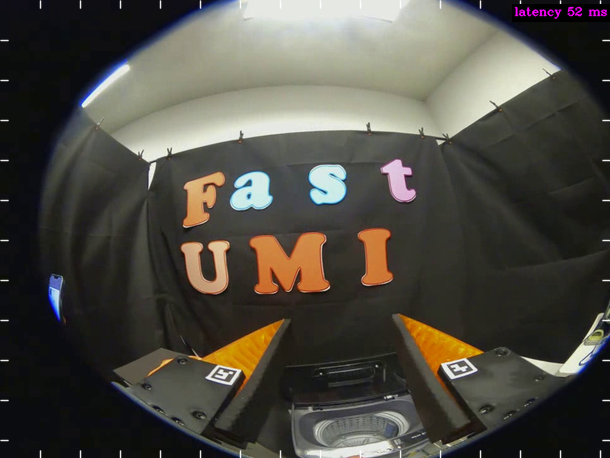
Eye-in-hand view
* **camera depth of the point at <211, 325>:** 0.949 m.
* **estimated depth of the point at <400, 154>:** 1.145 m.
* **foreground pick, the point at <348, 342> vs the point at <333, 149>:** The point at <348, 342>.
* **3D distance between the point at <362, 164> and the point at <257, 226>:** 0.707 m.
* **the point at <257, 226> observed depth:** 1.034 m.
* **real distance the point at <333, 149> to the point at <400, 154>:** 0.440 m.
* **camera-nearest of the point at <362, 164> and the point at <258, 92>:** The point at <362, 164>.
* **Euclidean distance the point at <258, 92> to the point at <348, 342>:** 2.311 m.
